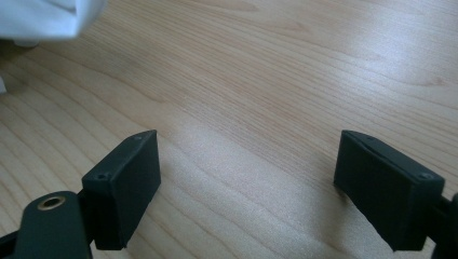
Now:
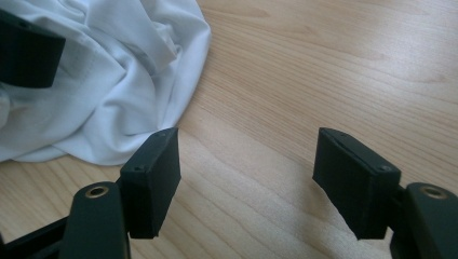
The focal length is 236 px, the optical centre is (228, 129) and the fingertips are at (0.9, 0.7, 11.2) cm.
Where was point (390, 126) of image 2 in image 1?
[388, 133]
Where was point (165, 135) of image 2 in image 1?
[141, 138]
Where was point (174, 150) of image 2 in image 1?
[152, 154]
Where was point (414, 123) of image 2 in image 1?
[413, 129]
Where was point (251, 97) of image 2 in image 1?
[238, 99]
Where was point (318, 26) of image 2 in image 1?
[310, 23]
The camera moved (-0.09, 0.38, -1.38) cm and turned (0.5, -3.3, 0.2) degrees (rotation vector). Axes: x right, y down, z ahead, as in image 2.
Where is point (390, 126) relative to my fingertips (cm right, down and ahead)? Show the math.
Same point in image 1: (388, 133)
Lens distortion: small
Without the rotation = (388, 133) rotated by (-0.5, 3.3, -0.2) degrees = (409, 135)
Parallax in x = 409 - 390 = 19 px
Pixels from centre = 409 - 228 = 181 px
Depth = (focal length * move right - pixels from centre * move ahead) / parallax = (236 * (-0.09) - 181 * (-1.38)) / 19 = (-21.24 - (-249.78)) / 19 = 228.54 / 19 = 12.0 cm
Right of the camera = (x - centre x) * depth / focal length = (390 - 228) * 12.0 / 236 = 8.2 cm
Down from the camera = (y - centre y) * depth / focal length = (126 - 129) * 12.0 / 236 = -0.2 cm
Offset = (right, down, depth) - fingertips = (8.2, -0.2, 12.0) - (0.9, 0.7, 11.2) = (7.3, -0.9, 0.8) cm
Would closing now pinch that exact spot? no
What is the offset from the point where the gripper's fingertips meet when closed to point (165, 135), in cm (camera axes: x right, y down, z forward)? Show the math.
Same point in image 1: (141, 138)
Lens distortion: small
Without the rotation = (141, 138) rotated by (-0.5, 3.3, -0.2) degrees = (156, 140)
Parallax in x = 156 - 165 = -9 px, too small to triangulate
Depth ~ 8.6 cm
Right of the camera = (x - centre x) * depth / focal length = (165 - 228) * 8.6 / 236 = -2.3 cm
Down from the camera = (y - centre y) * depth / focal length = (135 - 129) * 8.6 / 236 = 0.2 cm
Offset = (right, down, depth) - fingertips = (-2.3, 0.2, 8.6) - (0.9, 0.7, 11.2) = (-3.2, -0.5, -2.6) cm
Would closing now pinch that exact spot? maybe
